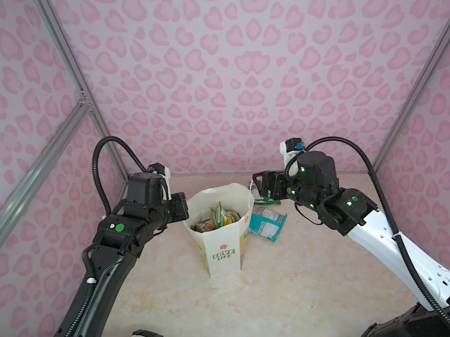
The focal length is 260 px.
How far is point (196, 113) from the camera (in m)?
1.023
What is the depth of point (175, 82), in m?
0.930
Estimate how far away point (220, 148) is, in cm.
115.4
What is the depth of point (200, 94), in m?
0.968
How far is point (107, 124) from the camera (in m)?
1.044
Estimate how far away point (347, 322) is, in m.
0.827
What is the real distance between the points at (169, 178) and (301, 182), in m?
0.318
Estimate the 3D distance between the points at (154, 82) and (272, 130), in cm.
49.3
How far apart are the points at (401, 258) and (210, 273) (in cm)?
61.4
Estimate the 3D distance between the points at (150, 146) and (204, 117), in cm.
28.2
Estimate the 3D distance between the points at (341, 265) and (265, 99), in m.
0.677
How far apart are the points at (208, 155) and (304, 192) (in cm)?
69.9
